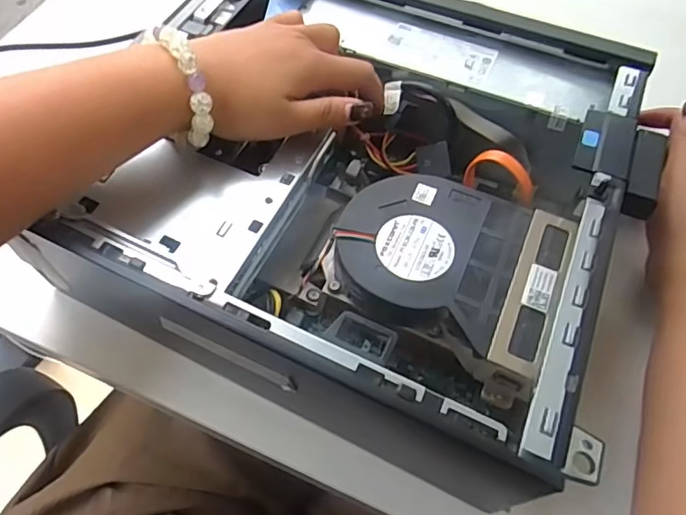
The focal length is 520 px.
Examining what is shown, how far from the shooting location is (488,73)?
1.165 feet

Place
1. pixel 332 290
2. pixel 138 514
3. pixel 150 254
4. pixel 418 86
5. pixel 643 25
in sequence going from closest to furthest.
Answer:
pixel 150 254
pixel 332 290
pixel 418 86
pixel 138 514
pixel 643 25

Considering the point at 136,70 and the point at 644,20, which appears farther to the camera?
the point at 644,20

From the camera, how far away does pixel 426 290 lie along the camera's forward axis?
10.97 inches

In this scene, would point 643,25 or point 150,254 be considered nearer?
point 150,254

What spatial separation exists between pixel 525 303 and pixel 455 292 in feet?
0.11

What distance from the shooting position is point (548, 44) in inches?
14.21

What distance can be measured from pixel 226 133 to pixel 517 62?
204 mm

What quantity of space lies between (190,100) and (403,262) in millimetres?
144

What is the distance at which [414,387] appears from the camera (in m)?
0.24

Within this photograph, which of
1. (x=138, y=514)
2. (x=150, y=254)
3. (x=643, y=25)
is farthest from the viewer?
(x=643, y=25)

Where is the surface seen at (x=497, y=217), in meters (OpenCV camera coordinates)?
(0.086, -0.023, 0.304)

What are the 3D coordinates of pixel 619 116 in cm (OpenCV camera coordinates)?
(16.2, -8.4, 32.3)

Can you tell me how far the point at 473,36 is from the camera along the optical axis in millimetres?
372

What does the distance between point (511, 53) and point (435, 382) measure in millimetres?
227

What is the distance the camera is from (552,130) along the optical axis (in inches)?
13.73

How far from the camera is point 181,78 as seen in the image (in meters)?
0.27

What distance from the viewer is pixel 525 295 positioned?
0.913 feet

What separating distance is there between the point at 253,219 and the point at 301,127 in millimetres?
62

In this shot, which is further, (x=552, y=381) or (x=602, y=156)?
(x=602, y=156)

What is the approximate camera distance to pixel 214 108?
0.29m

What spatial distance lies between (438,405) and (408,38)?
25.8cm

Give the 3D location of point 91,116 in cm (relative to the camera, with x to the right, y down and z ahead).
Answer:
(-12.3, -6.9, 24.3)
